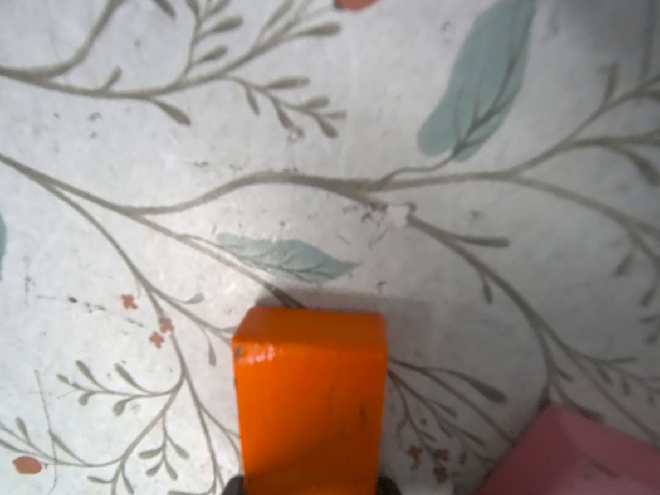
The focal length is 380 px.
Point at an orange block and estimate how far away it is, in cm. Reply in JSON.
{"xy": [311, 357], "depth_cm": 6.9}
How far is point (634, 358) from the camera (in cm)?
7.3
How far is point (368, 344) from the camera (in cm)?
6.9
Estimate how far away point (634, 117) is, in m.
0.059
